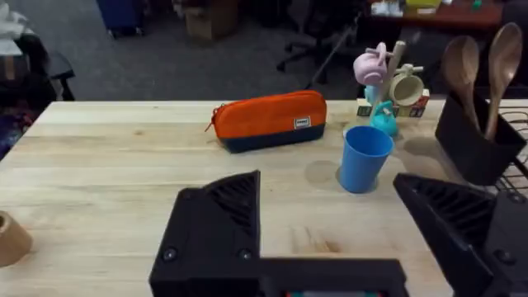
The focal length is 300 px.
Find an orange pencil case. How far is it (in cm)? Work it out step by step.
Pixel: (268, 121)
Edges: (215, 130), (326, 111)
Size in the image = √((326 − 215)² + (130 − 111)²) = 113 px
True size ≈ 23.0 cm
Distance = focal length × true size ÷ size in the image = 300 × 23.0 ÷ 113 = 61.1 cm
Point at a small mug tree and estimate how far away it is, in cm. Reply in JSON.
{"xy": [384, 82], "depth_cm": 55.4}
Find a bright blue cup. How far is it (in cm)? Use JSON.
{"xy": [362, 158], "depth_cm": 46.3}
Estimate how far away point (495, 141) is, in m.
0.491
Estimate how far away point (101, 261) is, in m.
0.443
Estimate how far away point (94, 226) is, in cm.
48.4
